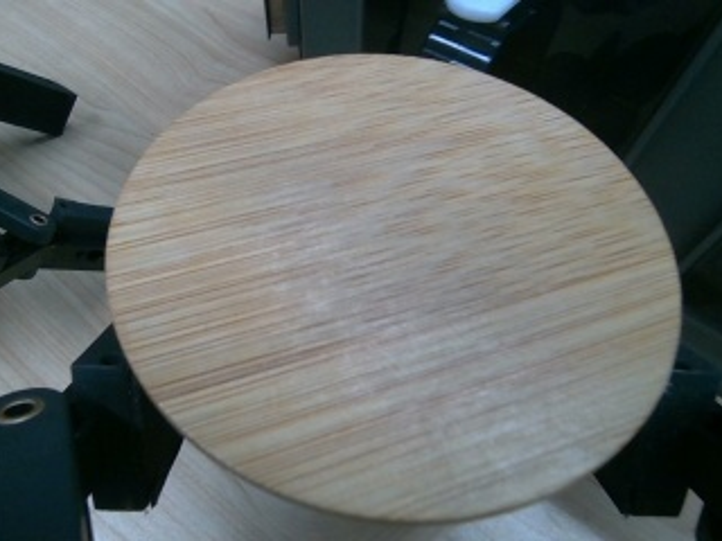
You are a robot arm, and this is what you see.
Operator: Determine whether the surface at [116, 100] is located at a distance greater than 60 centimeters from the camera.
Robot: Nope.
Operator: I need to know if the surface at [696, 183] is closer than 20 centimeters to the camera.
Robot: Yep.
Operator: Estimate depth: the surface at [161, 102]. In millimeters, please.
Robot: 241
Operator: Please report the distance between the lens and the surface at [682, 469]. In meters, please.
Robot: 0.079
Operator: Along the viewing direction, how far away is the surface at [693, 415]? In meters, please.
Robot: 0.077
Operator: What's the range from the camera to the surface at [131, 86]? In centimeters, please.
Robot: 24.7
